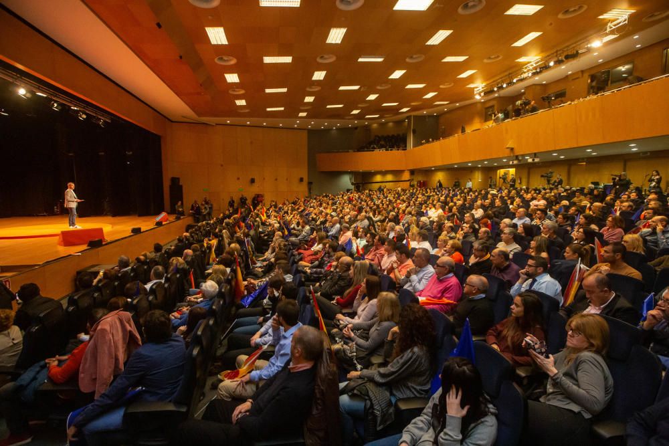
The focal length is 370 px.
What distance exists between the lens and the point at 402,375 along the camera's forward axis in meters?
2.23

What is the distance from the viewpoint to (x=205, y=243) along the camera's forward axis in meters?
8.33

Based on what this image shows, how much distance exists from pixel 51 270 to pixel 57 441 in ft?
16.8

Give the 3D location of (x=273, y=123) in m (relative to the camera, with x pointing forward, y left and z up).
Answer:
(22.62, 3.74, 6.15)

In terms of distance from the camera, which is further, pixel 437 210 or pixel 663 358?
pixel 437 210

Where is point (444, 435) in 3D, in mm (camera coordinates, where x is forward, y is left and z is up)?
(1604, -482, -931)

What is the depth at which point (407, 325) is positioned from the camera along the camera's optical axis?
7.46 feet

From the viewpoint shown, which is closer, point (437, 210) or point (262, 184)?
point (437, 210)

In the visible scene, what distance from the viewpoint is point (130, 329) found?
2666 millimetres

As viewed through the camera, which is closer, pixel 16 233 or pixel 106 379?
pixel 106 379

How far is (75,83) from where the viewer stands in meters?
8.48

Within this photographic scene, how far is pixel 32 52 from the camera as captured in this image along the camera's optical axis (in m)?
6.82

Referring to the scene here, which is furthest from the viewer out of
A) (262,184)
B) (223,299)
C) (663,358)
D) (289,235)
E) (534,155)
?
(262,184)

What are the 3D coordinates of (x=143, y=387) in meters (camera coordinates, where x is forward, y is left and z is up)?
(2.33, 1.22, -1.05)

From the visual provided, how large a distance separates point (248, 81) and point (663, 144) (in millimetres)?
12860

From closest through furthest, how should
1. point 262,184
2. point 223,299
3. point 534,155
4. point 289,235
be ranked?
point 223,299
point 289,235
point 534,155
point 262,184

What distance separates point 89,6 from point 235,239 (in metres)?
4.81

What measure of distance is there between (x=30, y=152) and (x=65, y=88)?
9127 mm

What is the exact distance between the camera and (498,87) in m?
14.9

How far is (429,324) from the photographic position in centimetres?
226

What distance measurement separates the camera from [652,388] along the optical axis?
1708 millimetres

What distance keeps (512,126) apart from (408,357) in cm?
1451

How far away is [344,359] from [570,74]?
700 inches
